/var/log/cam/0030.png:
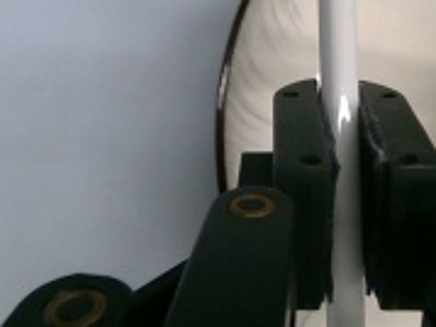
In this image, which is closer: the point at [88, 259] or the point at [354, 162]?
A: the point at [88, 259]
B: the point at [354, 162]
B

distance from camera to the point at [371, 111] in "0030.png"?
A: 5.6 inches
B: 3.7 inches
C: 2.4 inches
B

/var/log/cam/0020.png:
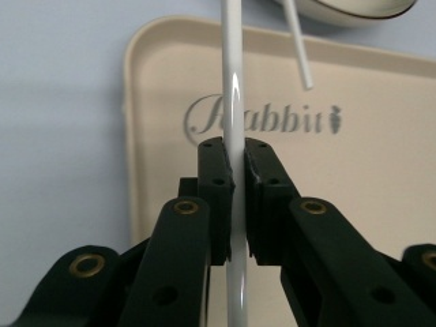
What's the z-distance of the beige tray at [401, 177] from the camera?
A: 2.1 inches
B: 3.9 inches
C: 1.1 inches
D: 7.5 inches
D

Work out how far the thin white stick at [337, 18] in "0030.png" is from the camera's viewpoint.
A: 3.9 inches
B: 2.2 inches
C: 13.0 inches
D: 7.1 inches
A

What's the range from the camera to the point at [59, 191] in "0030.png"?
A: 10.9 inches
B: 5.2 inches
B

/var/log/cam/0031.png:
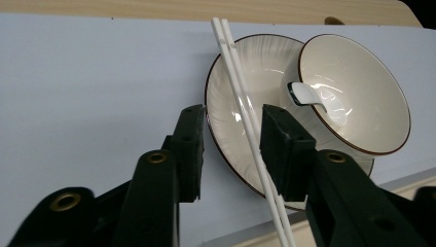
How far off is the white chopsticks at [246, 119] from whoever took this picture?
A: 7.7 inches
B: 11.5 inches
A

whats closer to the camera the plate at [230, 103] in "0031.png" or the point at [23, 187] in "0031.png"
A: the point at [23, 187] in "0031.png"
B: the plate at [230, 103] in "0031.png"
A

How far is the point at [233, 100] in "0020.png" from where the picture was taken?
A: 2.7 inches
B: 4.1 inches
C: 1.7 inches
B

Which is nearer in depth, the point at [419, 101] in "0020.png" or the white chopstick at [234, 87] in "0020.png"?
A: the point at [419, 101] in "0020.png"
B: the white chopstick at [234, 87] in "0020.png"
B

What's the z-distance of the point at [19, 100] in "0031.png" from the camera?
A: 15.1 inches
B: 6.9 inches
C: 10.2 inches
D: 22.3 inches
B

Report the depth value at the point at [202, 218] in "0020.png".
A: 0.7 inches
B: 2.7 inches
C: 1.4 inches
B

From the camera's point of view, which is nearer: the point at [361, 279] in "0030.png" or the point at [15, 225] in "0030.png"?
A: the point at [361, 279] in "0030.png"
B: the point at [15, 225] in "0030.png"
A

